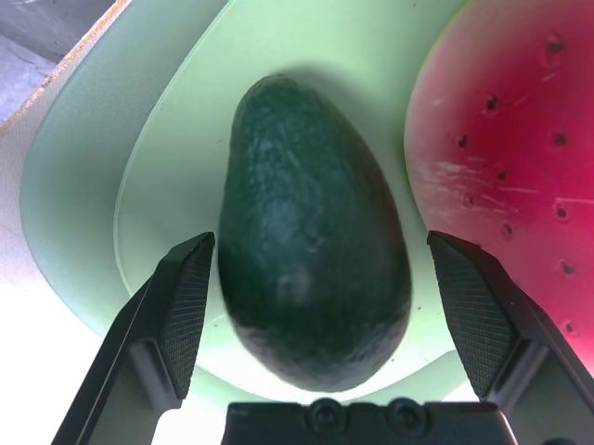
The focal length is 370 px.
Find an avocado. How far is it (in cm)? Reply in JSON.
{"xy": [314, 271], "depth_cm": 10.2}
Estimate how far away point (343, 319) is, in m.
0.104
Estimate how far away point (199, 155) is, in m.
0.125
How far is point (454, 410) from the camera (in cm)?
6.1
